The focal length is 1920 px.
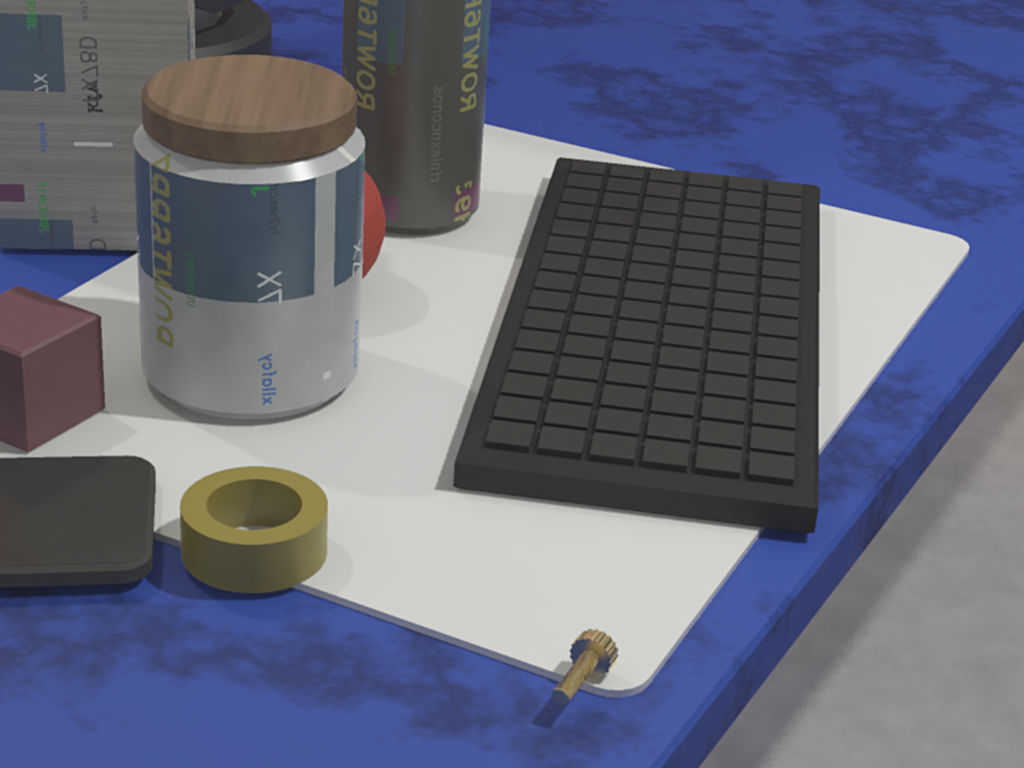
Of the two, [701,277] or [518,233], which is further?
[518,233]

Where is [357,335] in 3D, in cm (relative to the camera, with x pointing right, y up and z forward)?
(-6.0, 1.9, 74.7)

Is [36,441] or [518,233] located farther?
[518,233]

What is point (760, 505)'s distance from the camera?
0.679m

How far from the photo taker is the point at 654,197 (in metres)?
0.906

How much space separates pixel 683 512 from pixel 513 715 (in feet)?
0.417

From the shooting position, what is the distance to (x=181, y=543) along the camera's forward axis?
2.108 feet

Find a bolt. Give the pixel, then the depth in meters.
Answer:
[586, 662], 0.593 meters

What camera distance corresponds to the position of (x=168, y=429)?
72.1cm

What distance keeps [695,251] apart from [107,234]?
0.261 metres

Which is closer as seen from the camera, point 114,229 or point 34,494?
point 34,494

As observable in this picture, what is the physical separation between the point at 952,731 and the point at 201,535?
136.1cm

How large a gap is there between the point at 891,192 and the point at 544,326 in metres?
0.280

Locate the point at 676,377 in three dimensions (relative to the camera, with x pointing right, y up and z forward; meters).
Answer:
(0.064, 0.003, 0.746)

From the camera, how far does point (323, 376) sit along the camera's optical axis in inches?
28.75

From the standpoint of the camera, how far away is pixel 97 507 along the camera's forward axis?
656mm

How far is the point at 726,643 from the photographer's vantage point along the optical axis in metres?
0.627

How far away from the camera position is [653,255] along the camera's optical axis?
33.27 inches
